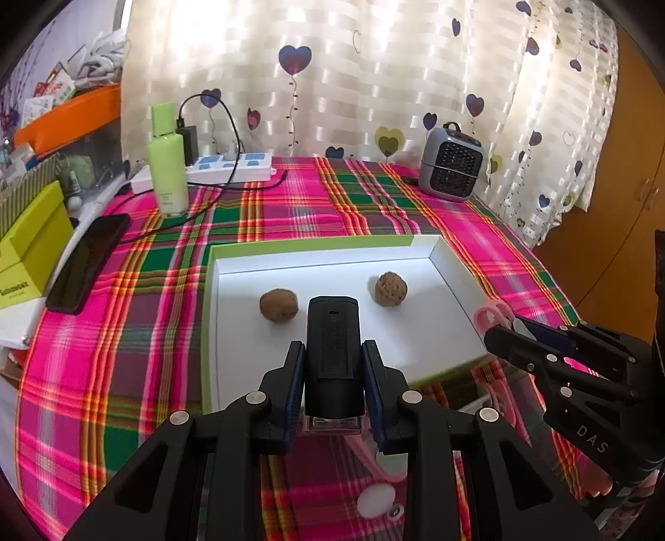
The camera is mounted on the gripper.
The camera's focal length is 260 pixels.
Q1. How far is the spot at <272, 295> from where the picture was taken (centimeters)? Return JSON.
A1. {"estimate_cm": 19.1}

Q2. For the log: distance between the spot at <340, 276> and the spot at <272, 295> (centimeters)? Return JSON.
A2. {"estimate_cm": 8.1}

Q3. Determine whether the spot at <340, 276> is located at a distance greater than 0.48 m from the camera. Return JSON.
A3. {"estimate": false}

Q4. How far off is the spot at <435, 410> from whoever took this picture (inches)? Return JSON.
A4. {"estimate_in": 2.8}

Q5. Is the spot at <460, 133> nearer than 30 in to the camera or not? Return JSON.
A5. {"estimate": true}

